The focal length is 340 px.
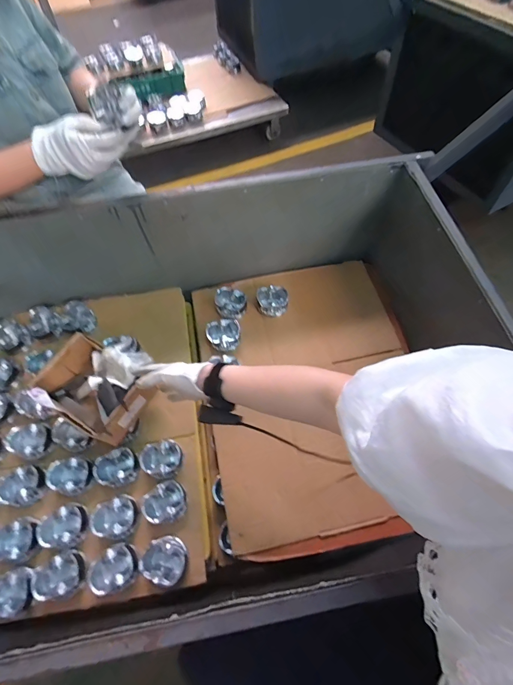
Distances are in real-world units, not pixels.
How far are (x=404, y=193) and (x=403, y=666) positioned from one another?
31.24 inches

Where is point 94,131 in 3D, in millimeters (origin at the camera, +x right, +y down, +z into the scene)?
(-280, -365, 587)

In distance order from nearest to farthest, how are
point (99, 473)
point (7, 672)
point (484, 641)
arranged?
point (484, 641) < point (7, 672) < point (99, 473)

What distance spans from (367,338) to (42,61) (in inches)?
35.80

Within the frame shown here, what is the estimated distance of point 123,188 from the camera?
2.837 feet

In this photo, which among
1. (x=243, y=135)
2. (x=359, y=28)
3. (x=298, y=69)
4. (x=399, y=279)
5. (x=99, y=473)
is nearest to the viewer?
(x=99, y=473)

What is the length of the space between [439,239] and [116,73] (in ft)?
5.826

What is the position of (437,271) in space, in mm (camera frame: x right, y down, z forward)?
(360, -142, 676)

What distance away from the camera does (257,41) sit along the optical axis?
1.593 metres

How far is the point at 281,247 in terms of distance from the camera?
90.9 centimetres

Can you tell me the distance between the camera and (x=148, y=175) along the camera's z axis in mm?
1759

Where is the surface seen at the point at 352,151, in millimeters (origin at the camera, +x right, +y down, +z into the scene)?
(474, -942, 1672)

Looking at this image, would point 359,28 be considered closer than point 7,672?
No

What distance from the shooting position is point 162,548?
2.060 ft

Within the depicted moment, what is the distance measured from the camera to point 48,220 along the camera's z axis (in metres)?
0.720

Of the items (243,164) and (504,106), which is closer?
(504,106)

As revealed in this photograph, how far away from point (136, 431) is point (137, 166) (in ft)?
4.804

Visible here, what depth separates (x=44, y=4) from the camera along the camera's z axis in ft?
3.744

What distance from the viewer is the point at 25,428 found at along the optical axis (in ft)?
2.437

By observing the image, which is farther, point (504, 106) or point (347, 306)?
point (347, 306)

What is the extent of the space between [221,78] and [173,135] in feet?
1.663

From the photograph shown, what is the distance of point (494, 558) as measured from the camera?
0.220 m

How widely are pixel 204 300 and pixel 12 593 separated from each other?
733mm
